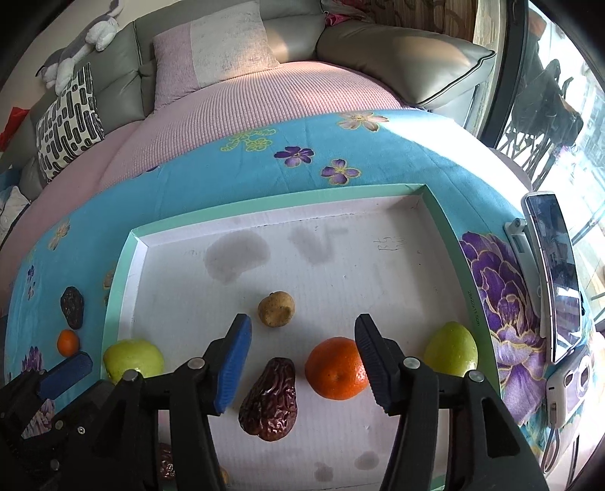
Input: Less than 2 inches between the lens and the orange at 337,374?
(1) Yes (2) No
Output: 2
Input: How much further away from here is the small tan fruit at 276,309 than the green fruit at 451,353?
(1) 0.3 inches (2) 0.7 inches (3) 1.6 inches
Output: 3
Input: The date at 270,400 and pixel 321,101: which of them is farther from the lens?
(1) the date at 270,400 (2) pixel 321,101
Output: 2
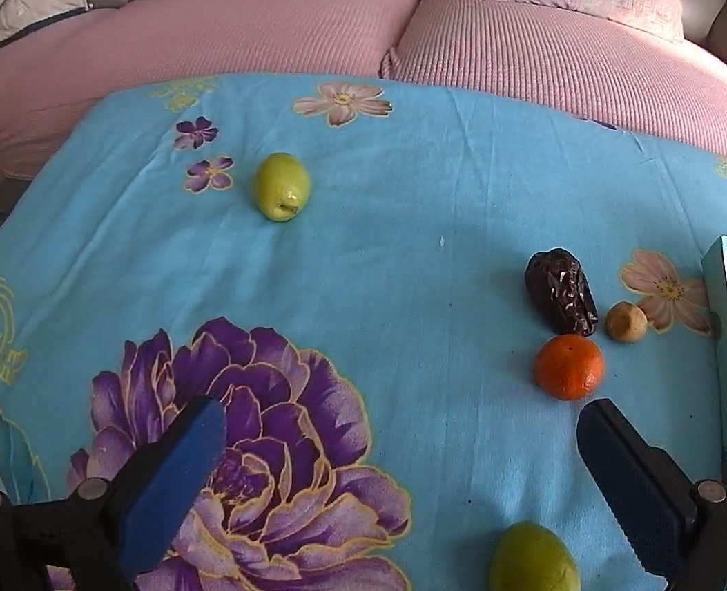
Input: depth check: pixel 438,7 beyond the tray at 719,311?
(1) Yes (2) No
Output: 1
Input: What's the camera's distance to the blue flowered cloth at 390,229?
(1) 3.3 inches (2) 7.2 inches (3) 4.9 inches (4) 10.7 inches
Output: 4
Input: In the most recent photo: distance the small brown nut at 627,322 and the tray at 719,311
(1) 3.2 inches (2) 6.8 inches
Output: 1
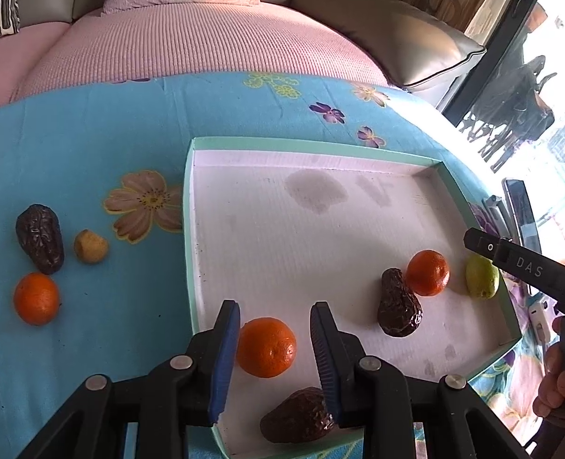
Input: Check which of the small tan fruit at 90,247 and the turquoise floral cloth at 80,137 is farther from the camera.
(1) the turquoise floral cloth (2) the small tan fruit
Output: 1
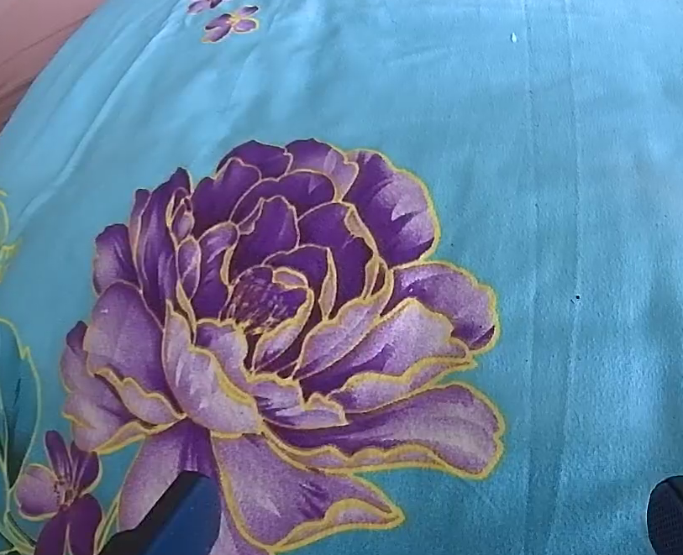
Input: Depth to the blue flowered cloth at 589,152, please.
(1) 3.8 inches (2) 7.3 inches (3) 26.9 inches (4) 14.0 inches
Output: 2
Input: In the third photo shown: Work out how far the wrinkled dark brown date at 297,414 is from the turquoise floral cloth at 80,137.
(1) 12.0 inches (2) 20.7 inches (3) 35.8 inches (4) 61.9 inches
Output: 1
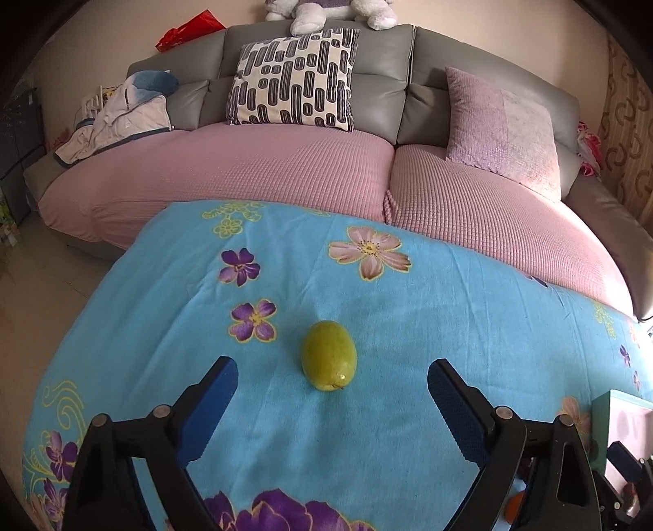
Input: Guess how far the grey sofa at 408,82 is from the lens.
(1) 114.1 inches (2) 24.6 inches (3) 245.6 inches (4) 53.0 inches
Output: 2
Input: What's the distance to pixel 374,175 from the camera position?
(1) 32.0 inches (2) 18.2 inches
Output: 2
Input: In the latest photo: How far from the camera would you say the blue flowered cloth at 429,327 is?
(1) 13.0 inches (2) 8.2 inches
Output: 2
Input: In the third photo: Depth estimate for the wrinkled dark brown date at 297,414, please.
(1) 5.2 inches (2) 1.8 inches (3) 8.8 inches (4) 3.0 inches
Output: 1
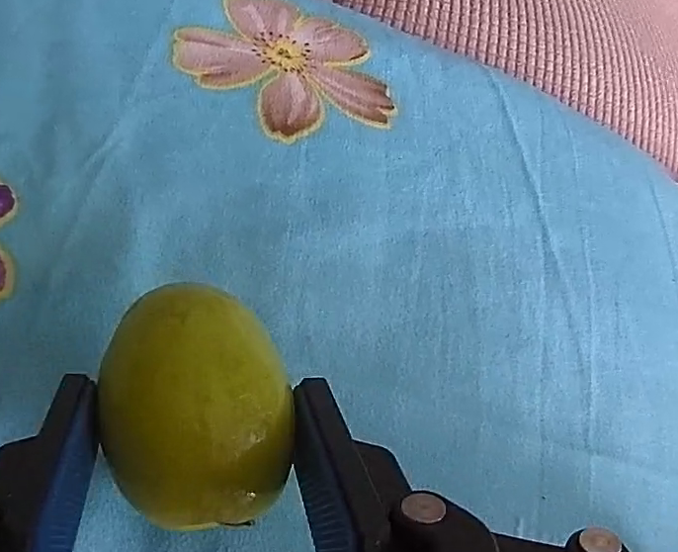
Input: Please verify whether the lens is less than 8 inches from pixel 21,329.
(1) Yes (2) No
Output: 1
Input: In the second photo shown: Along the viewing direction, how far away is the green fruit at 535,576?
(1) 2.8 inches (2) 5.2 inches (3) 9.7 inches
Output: 2
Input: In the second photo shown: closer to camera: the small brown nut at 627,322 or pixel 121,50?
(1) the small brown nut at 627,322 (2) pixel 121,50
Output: 1
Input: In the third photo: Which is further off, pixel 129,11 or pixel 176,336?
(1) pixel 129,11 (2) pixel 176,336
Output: 1
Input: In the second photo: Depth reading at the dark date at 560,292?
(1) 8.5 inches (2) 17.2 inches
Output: 1
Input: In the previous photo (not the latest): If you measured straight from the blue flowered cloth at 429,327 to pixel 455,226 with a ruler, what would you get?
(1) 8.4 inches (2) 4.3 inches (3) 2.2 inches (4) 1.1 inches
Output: 1
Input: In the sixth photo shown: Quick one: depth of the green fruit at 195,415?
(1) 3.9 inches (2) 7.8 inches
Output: 1
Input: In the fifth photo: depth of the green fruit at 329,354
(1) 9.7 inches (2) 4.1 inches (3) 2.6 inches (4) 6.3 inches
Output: 4
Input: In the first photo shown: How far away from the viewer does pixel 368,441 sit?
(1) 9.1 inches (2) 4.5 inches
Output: 2
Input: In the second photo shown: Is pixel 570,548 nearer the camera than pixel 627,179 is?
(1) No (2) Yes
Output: 2
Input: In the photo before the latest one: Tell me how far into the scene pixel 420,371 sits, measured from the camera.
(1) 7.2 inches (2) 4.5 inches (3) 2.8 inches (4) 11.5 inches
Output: 1
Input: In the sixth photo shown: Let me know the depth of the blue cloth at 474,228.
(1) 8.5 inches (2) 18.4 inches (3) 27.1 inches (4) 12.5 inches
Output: 1
